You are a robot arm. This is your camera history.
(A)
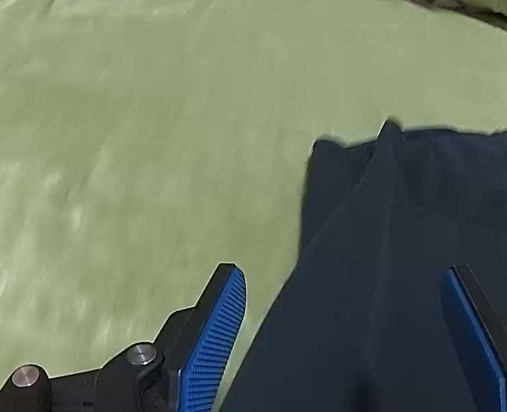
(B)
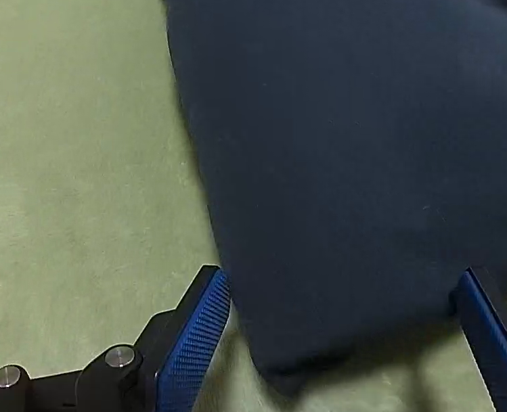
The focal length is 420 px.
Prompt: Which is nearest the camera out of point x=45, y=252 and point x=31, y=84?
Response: Point x=45, y=252, I think.

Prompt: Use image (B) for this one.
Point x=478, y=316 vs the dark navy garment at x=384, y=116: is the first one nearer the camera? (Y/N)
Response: Y

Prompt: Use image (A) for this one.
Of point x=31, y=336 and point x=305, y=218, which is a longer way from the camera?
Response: Point x=305, y=218 is the farther one.

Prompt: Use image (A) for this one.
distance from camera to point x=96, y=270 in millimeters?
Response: Its depth is about 222 mm.

